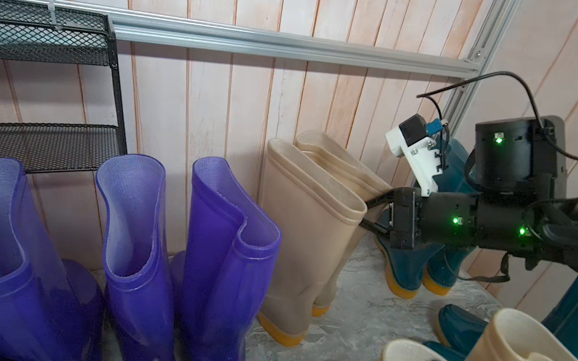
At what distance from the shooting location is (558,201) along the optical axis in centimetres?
27.4

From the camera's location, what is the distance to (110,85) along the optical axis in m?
0.445

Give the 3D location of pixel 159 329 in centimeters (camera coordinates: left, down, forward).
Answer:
(11.9, 12.9, 28.8)

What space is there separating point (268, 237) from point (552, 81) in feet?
2.152

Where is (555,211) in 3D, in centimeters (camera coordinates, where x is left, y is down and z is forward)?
(-23.0, 2.5, 27.2)

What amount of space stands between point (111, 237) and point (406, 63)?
0.571 metres

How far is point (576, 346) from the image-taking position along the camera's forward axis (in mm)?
353

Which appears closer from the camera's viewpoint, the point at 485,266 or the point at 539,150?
the point at 539,150

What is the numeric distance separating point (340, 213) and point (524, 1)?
0.625 meters

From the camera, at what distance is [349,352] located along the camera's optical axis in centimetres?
48.9

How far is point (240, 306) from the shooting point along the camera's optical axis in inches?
12.14

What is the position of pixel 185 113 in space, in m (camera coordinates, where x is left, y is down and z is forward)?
(0.165, -0.097, 0.511)

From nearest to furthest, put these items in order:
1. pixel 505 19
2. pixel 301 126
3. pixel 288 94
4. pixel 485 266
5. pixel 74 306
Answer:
pixel 74 306
pixel 288 94
pixel 301 126
pixel 505 19
pixel 485 266

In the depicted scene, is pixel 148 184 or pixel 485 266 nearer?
pixel 148 184

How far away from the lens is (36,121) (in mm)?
427

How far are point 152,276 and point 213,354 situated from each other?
17.2 cm

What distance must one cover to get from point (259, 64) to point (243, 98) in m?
0.058

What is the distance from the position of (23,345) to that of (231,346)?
19.0cm

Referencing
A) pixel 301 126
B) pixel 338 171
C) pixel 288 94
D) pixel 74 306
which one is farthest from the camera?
pixel 301 126

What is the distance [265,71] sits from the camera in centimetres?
53.7

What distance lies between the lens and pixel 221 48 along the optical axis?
1.480ft

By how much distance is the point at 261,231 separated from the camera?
0.959 feet

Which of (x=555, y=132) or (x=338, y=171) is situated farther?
(x=338, y=171)
